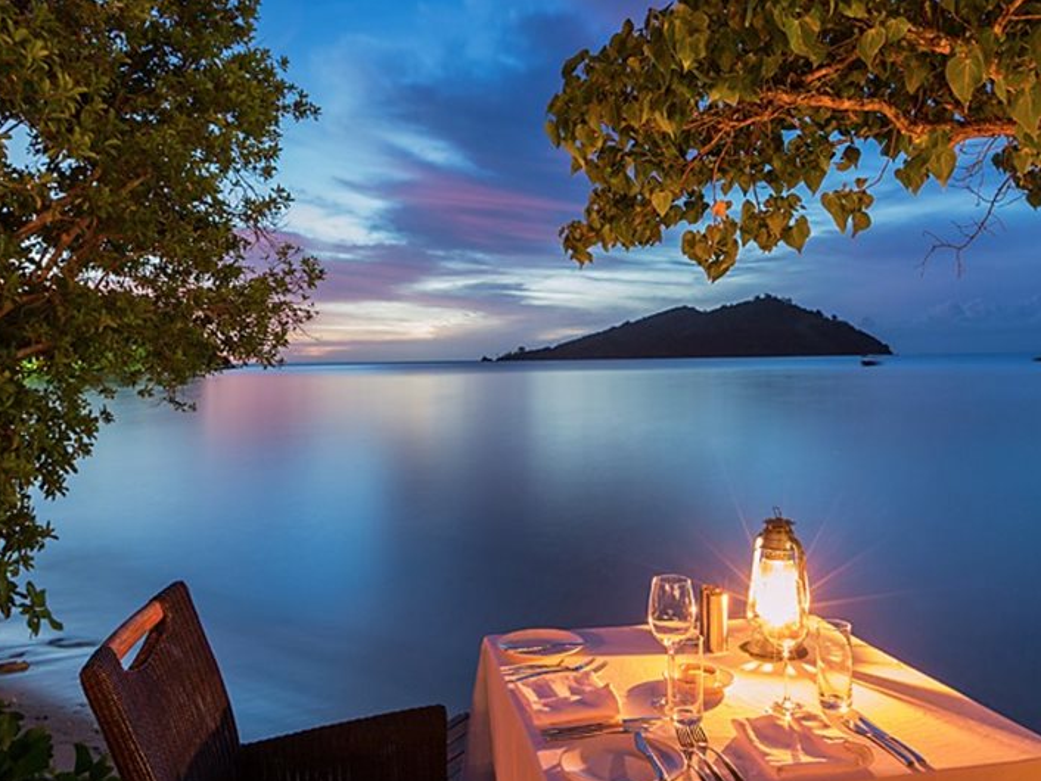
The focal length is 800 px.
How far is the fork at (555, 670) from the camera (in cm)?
219.7
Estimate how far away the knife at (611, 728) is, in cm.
182.7
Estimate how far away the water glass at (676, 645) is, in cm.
227.9
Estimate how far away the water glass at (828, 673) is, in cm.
189.7
